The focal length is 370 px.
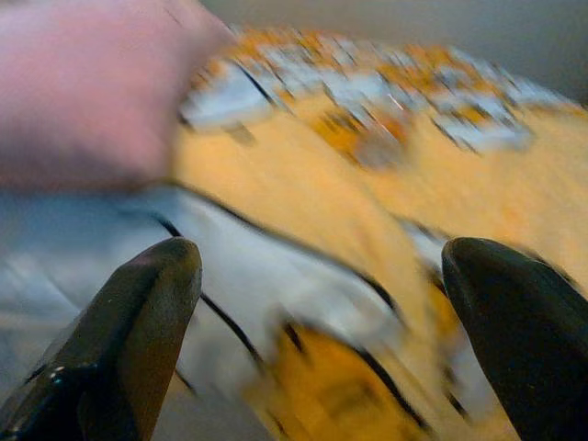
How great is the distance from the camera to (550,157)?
1.484ft

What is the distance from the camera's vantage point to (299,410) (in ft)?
0.907

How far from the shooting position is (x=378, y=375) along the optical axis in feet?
0.845

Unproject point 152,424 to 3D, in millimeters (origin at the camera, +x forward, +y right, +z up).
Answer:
(73, -28, -41)

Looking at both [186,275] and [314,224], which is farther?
[314,224]

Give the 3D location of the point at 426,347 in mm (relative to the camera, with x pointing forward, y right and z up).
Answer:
(265, 94, -92)

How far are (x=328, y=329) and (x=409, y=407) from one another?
75mm

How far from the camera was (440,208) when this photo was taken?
36.0cm

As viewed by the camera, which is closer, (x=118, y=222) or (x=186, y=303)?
(x=186, y=303)

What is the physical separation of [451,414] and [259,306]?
16.1 cm

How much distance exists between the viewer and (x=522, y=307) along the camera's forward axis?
72 mm

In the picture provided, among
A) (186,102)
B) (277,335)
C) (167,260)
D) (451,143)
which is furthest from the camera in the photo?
(451,143)

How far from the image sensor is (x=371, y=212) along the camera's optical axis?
298mm

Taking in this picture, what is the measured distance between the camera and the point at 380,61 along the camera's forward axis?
0.856m

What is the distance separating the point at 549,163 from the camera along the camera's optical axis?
44.2cm

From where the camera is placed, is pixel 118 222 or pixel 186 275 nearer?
pixel 186 275

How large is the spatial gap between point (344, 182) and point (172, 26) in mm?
272

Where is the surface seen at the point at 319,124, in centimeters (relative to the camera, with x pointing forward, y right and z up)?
(46.8, 3.2, 11.7)

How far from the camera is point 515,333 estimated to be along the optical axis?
0.073 meters

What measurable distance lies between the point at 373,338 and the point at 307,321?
48mm

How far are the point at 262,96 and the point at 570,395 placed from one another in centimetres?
39.0

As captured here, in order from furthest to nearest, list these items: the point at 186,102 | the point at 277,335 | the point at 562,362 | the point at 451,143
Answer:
1. the point at 451,143
2. the point at 186,102
3. the point at 277,335
4. the point at 562,362

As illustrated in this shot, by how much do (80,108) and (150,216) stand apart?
0.327 ft
